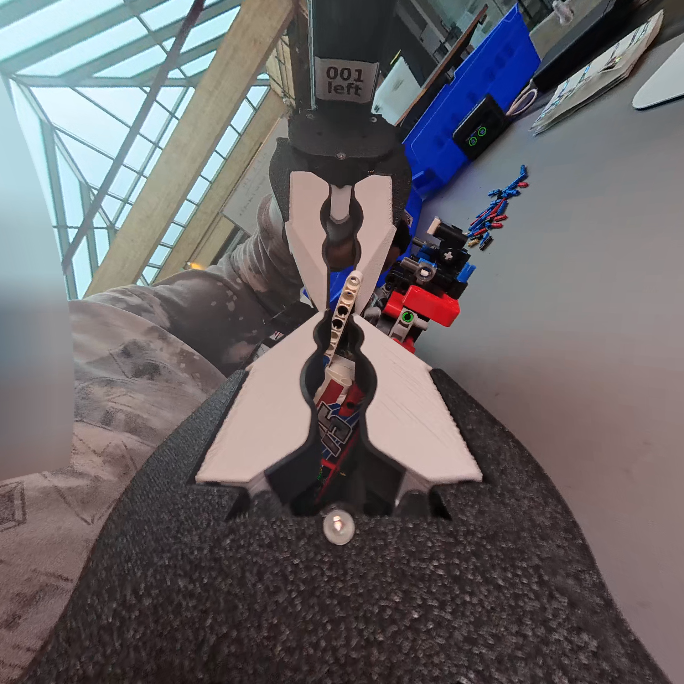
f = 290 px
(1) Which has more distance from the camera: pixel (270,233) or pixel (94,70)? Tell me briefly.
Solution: Comparing pixel (270,233) and pixel (94,70), the more distant object is pixel (94,70).
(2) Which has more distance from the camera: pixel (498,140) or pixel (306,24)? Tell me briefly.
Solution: Comparing pixel (498,140) and pixel (306,24), the more distant object is pixel (306,24).
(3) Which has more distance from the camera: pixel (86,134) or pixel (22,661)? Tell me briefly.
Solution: Comparing pixel (86,134) and pixel (22,661), the more distant object is pixel (86,134).
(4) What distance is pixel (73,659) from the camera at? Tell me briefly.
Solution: From the viewpoint of this photo, pixel (73,659) is 3.9cm away.
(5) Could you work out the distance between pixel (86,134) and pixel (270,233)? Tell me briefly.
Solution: The segment joining pixel (86,134) and pixel (270,233) has a length of 714.1cm.
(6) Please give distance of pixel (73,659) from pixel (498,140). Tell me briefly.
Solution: The vector from pixel (73,659) to pixel (498,140) has a length of 65.1cm.
